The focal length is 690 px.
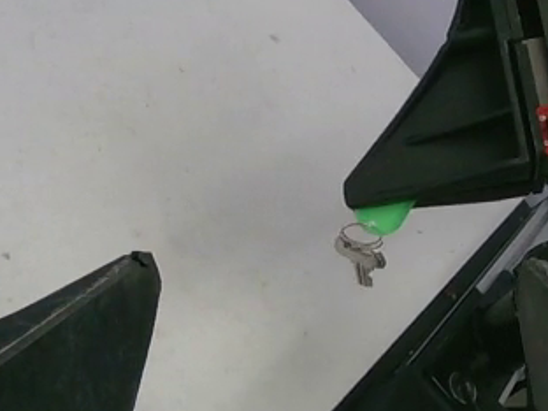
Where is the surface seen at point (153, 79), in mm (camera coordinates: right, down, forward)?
(-103, -109, 616)

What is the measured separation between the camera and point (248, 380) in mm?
497

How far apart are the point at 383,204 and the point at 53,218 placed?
0.936 feet

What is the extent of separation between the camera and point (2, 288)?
44.7cm

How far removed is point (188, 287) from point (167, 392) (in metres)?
0.082

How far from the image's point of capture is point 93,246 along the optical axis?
49.5cm

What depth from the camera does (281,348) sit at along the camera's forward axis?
0.525 m

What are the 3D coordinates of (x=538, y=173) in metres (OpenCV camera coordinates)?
(0.106, -0.013, 0.267)

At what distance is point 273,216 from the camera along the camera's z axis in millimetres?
597

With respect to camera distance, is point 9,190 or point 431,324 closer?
point 9,190

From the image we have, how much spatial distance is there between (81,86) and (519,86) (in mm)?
400

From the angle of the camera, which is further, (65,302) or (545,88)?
(545,88)

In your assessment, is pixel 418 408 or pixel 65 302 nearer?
pixel 65 302

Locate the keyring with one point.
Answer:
(383, 218)

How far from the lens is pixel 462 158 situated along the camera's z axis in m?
0.272

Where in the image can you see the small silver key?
[362,259]

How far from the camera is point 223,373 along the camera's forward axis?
490mm

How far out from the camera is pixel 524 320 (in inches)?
5.40

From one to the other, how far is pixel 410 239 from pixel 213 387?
27.4 cm
